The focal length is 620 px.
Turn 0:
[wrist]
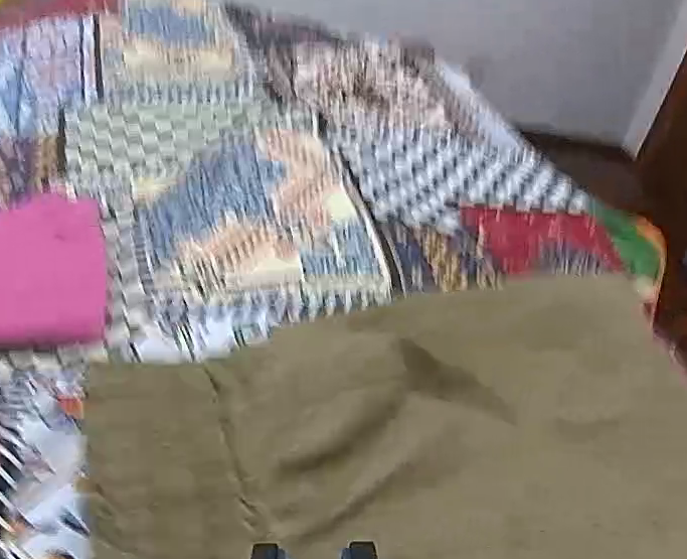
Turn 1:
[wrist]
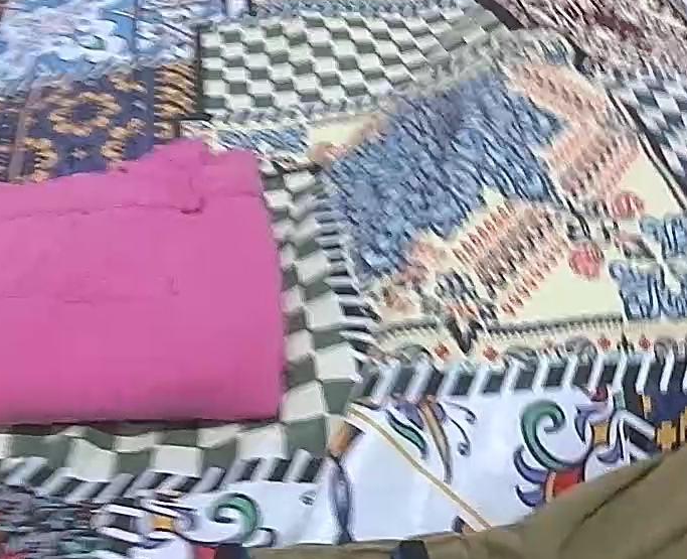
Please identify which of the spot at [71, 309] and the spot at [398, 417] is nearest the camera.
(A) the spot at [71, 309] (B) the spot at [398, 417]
B

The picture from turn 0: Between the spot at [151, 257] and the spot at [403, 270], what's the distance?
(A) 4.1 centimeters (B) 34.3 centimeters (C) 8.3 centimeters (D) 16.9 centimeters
D

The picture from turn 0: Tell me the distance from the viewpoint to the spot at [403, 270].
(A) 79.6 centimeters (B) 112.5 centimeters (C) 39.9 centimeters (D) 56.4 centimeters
C

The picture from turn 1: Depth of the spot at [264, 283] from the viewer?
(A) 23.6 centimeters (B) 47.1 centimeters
A

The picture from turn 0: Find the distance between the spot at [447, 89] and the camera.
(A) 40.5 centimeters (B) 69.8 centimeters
B

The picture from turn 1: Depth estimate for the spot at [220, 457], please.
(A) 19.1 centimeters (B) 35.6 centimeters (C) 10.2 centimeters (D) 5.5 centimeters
A

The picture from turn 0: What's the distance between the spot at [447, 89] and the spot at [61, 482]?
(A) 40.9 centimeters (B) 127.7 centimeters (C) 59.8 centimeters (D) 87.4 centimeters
C

